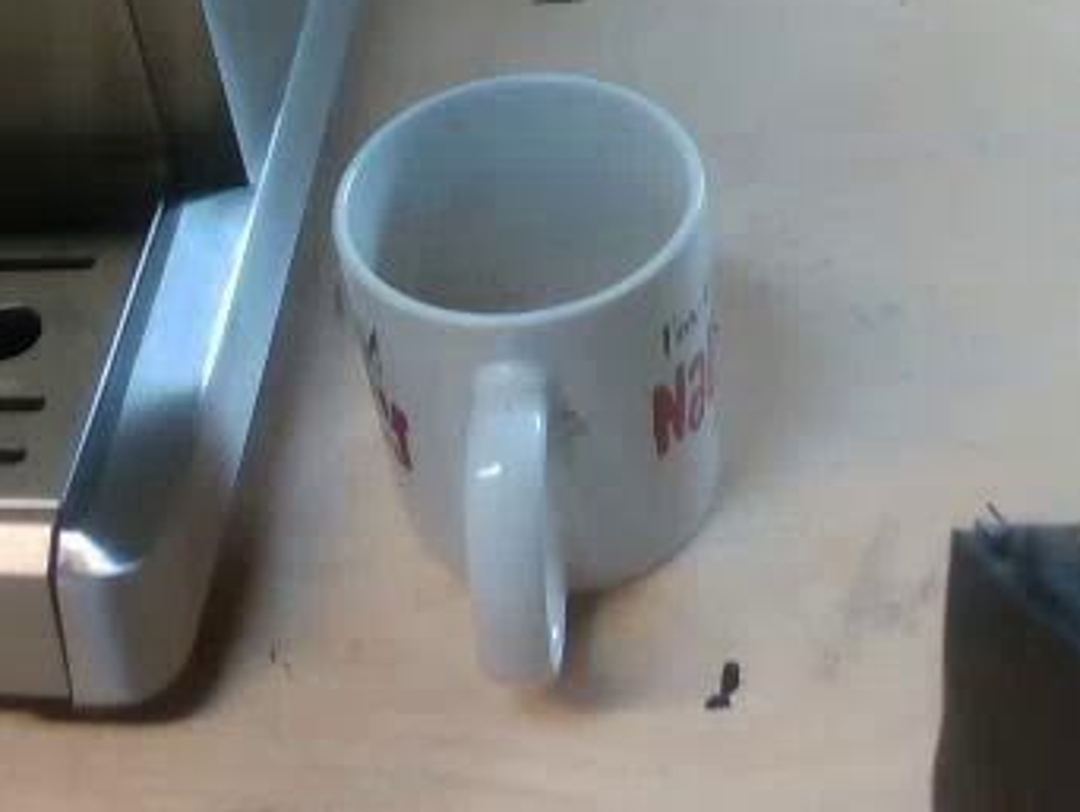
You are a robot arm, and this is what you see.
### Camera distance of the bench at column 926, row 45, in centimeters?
Roughly 58.3 centimeters.

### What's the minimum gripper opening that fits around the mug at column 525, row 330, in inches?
Close to 3.1 inches.

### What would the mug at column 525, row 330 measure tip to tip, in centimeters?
About 12.1 centimeters, I think.

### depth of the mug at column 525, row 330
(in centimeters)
Looks like 39.5 centimeters.

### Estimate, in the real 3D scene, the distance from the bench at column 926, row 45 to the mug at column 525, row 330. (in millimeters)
About 248 millimeters.

